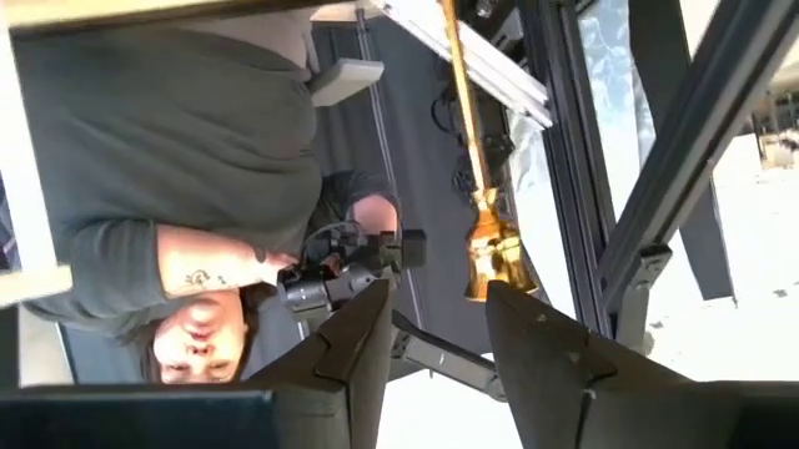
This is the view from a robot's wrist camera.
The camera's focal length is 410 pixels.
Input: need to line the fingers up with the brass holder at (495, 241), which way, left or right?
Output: right
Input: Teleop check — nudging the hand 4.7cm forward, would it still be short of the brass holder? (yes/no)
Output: yes
